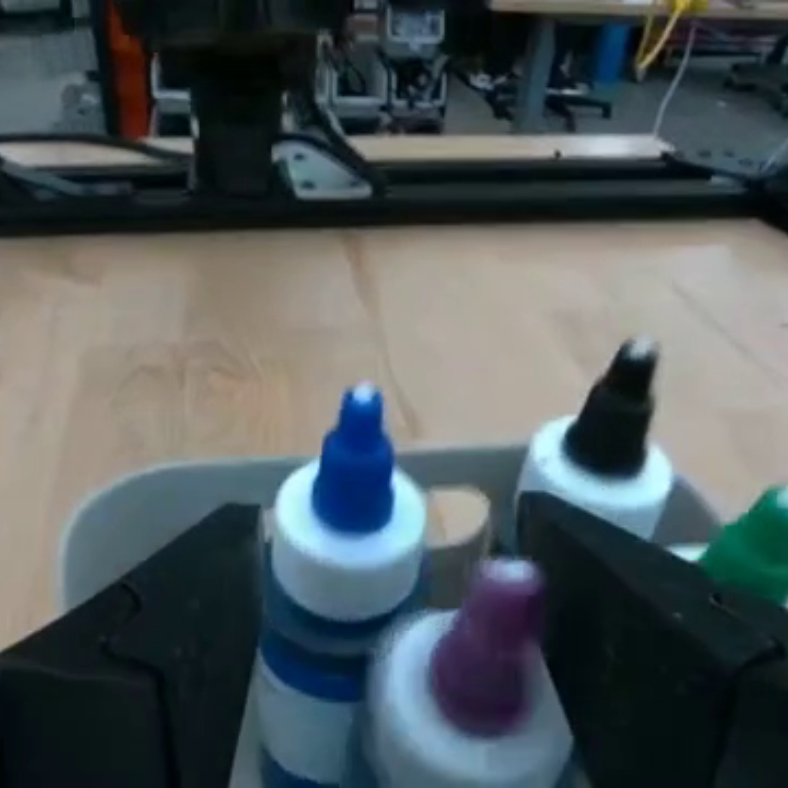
camera-frame move from the purple-tipped bottle seen at (465, 719) to the green-tipped bottle seen at (751, 559): 1.6 inches to the right, 0.8 inches up and 0.2 inches forward
To place the green-tipped bottle seen at (751, 559) at the blue-tipped seen at (353, 493), the robot would have to move it horizontally to the left in the image.
the on-screen vertical direction for getting the purple-tipped bottle seen at (465, 719) to the blue-tipped seen at (353, 493) is up
